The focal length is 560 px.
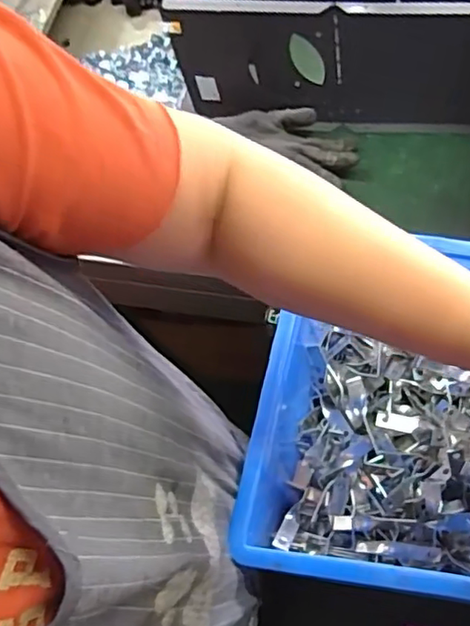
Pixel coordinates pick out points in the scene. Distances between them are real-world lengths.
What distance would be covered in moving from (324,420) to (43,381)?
1.165 feet

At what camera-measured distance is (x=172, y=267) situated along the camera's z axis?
1.164 ft

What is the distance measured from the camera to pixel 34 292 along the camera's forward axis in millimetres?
262

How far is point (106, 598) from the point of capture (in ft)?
0.720

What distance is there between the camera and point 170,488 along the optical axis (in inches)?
12.52

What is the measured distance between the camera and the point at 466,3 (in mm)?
604

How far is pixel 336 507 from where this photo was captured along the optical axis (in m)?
0.490

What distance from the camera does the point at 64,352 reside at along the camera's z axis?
0.255 meters

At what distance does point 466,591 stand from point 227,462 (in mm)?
197

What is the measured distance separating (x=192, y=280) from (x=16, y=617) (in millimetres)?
527

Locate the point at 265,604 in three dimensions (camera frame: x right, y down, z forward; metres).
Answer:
(0.031, 0.289, 0.514)

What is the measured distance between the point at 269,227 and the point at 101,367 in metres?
0.117

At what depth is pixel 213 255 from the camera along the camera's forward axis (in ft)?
1.140

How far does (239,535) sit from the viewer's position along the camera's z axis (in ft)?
1.323

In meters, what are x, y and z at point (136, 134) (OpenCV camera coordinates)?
(-0.037, -0.075, 0.292)

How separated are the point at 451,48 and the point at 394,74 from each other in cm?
8.2

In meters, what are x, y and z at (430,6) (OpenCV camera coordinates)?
(0.211, -0.306, 0.617)
